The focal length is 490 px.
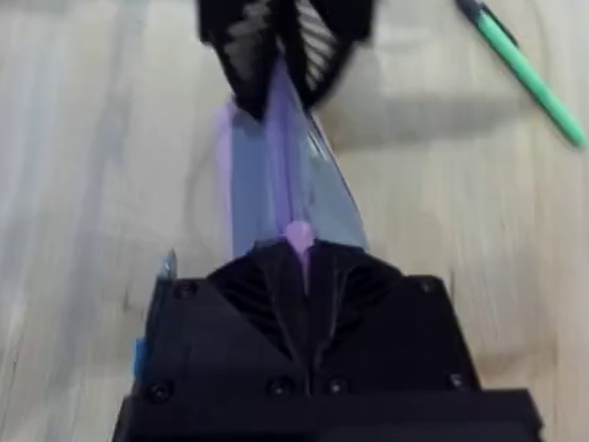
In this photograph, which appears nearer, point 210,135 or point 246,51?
point 246,51

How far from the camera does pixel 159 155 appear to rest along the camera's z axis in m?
0.342

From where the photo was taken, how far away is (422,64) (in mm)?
355

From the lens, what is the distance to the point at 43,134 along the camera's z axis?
34.6 cm

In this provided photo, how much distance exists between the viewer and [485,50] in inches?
14.07

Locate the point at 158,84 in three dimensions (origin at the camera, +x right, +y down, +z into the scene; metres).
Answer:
(-0.099, -0.099, 0.354)

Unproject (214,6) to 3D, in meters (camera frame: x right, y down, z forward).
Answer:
(-0.037, -0.099, 0.223)

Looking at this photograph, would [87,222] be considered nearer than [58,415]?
No

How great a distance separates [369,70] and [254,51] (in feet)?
0.457

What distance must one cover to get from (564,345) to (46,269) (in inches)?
13.33

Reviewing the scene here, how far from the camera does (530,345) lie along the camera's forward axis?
31.0 cm

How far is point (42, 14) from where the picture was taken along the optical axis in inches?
14.54

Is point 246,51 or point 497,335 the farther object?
point 497,335

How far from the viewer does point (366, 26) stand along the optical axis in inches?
9.26

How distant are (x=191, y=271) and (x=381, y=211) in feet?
0.435

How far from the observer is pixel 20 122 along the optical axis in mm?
349

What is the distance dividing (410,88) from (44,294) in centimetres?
28.7

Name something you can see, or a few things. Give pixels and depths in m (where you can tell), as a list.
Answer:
- green pen (525, 64): 0.345 m
- bag (285, 164)
